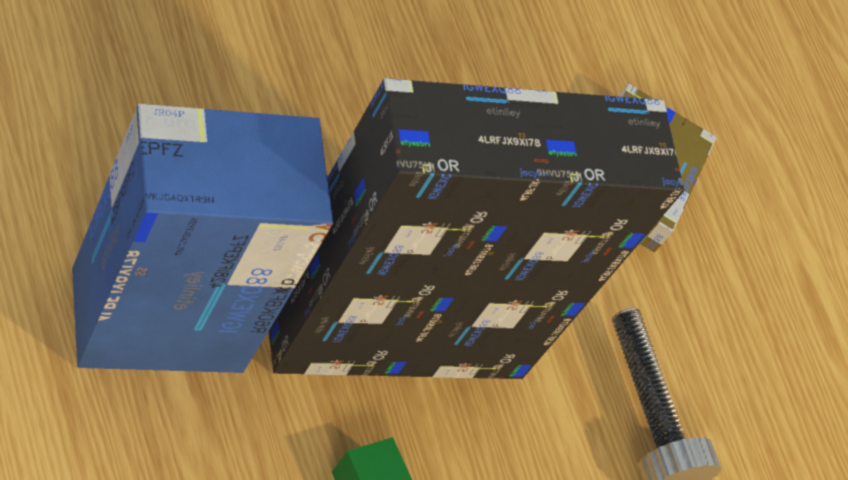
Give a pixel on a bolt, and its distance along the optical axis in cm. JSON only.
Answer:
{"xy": [661, 410], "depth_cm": 124.6}

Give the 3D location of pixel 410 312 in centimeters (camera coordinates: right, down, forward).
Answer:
(-0.8, 4.2, 115.3)

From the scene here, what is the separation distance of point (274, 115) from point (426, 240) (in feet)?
0.35

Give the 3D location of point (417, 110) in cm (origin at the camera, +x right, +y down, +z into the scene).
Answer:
(-0.3, -6.7, 103.5)

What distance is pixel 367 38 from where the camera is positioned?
4.439ft

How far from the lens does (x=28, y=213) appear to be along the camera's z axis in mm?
1199

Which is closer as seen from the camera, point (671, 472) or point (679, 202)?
point (671, 472)

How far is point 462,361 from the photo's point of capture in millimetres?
1222

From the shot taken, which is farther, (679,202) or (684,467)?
(679,202)

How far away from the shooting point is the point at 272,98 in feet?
4.27

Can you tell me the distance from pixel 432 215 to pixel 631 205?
10.9 centimetres

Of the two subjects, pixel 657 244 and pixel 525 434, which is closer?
pixel 525 434

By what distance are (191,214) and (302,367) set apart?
0.20 m

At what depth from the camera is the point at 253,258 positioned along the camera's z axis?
1071 millimetres

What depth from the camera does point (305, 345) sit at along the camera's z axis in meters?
1.17

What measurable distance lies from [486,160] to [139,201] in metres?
0.18

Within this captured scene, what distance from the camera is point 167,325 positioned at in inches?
44.33

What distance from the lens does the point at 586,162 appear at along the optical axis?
3.466 feet
